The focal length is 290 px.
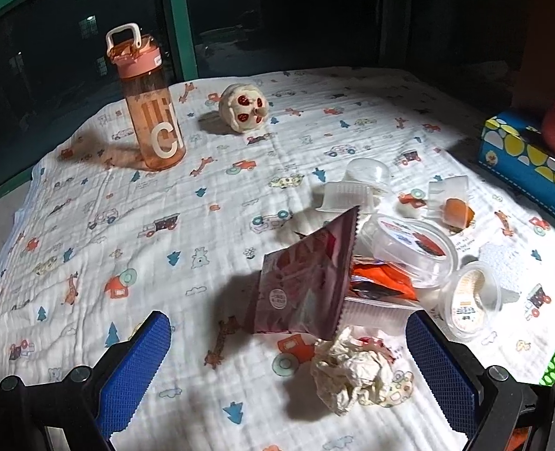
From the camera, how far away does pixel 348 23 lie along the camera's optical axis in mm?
648

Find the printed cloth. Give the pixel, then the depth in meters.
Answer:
[202,251], 0.312 meters

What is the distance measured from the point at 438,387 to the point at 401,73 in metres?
0.86

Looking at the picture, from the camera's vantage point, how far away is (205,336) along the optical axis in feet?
0.79

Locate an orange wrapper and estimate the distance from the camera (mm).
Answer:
(381, 279), 210 mm

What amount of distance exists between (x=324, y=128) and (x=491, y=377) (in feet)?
1.59

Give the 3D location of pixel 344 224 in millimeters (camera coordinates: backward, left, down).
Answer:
(-167, -39, 0)

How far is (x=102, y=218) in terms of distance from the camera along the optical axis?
36.7 centimetres

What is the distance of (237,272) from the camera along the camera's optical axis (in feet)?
0.95

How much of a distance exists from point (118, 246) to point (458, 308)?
37.6 cm

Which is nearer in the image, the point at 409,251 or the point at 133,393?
the point at 133,393

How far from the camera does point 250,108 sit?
1.493 ft

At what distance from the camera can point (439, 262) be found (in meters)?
0.22

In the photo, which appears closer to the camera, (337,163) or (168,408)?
(168,408)

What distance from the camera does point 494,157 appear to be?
36.1 centimetres

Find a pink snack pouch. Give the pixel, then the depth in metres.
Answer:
(310, 279), 0.178 metres

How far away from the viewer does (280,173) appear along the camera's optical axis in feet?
1.32

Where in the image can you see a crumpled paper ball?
(352, 376)

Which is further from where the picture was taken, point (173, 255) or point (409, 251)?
point (173, 255)

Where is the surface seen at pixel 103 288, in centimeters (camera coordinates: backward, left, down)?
(-28.1, 19.7, 6.9)

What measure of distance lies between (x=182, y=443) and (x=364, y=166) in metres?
0.33
